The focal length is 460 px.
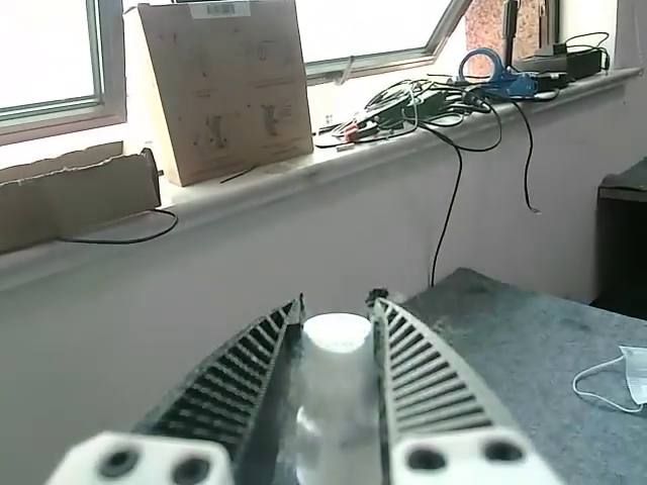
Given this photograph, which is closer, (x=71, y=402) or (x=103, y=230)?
(x=103, y=230)

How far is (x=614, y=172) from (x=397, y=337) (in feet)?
4.280

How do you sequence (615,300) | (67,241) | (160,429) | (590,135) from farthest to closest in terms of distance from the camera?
(615,300) > (590,135) > (67,241) > (160,429)

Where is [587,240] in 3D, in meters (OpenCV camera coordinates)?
(0.666, -0.001, 1.152)

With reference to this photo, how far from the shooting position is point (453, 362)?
101 mm

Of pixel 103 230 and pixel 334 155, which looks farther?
pixel 334 155

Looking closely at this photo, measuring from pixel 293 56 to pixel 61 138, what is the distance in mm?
574

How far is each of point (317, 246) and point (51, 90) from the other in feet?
2.050

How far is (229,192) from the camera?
49.4cm

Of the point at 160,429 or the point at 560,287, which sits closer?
the point at 160,429

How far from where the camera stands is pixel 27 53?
0.797 m

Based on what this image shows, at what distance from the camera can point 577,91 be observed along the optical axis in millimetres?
931

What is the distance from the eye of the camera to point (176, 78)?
49.0 centimetres

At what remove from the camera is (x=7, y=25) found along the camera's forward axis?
766 mm

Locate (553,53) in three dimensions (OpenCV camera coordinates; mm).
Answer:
(507, -414, 1005)

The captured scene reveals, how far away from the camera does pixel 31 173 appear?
17.65 inches

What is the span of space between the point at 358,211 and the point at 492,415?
56.4 cm

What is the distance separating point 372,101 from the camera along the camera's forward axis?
2.558ft

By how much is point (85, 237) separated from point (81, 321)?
0.323 feet

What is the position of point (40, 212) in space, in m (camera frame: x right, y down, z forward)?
(-0.225, -0.023, 0.365)

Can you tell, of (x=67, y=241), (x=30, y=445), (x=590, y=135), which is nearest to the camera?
(x=67, y=241)

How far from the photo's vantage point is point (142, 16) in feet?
1.503

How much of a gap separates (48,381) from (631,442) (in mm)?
551
